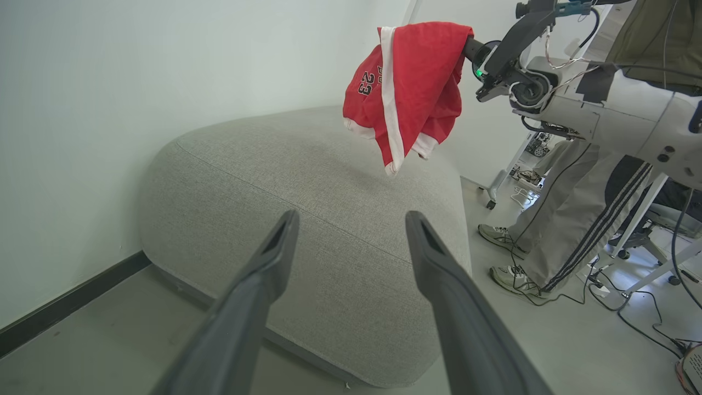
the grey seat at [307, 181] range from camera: 40.6 cm
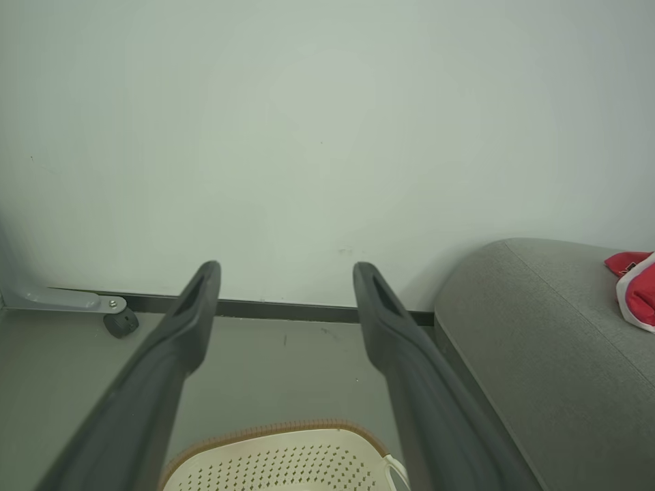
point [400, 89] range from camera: 54.6 cm
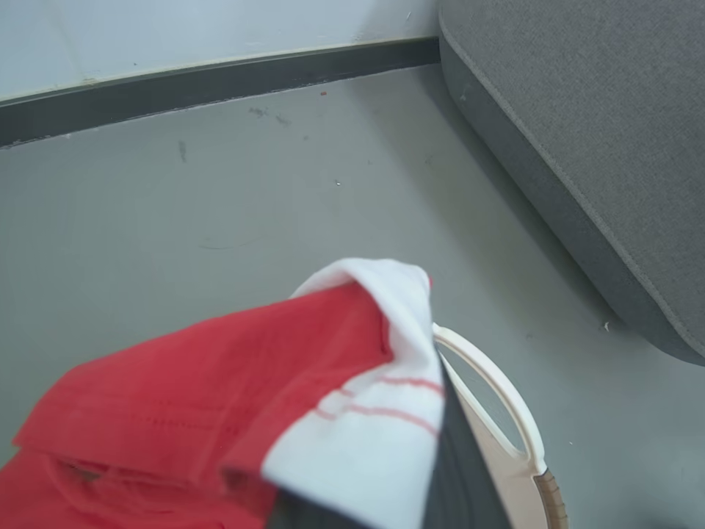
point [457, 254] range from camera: 44.5 cm
